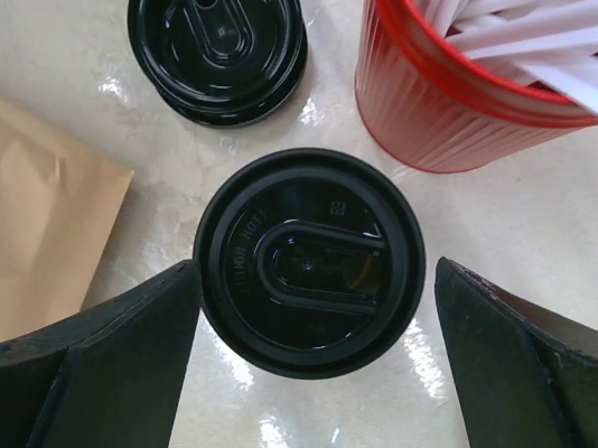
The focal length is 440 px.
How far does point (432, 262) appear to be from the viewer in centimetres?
25.8

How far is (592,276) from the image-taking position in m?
0.250

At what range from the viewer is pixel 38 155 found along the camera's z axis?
0.278m

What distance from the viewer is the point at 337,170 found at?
162mm

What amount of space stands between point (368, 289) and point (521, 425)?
0.245 ft

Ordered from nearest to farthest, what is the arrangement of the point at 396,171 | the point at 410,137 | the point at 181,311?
the point at 181,311 < the point at 410,137 < the point at 396,171

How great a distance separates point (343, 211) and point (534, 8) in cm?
9.6

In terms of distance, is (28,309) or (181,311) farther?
(28,309)

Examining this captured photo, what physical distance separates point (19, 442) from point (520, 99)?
12.5cm

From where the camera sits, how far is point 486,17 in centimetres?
16.7

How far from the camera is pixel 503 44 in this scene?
13.8cm

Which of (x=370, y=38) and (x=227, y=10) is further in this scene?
(x=227, y=10)

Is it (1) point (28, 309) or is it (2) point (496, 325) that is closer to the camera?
(2) point (496, 325)

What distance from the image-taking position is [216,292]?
0.161m

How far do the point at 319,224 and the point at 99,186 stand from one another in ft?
0.575

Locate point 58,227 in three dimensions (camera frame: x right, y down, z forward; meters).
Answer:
(-0.148, 0.002, 0.277)

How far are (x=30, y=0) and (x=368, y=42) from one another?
0.766 feet

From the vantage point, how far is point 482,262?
0.255m

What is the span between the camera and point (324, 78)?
261 millimetres

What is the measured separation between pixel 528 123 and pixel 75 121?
0.841ft

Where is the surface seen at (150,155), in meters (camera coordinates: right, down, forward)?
(-0.090, -0.042, 0.271)

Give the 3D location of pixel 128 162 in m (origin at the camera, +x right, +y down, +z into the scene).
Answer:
(-0.104, -0.037, 0.273)

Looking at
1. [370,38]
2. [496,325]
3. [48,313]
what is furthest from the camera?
[48,313]
